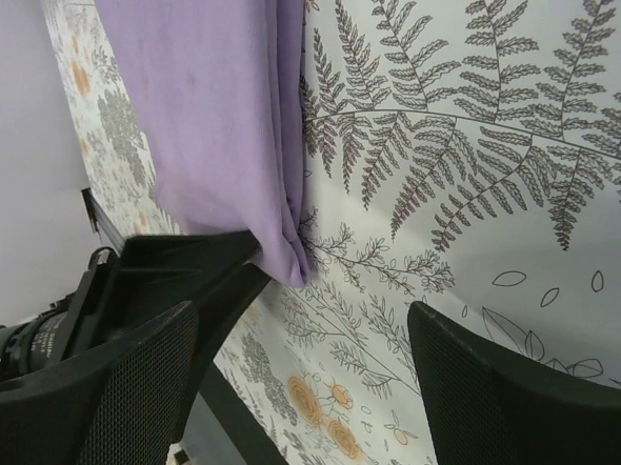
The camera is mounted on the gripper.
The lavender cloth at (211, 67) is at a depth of eight inches.
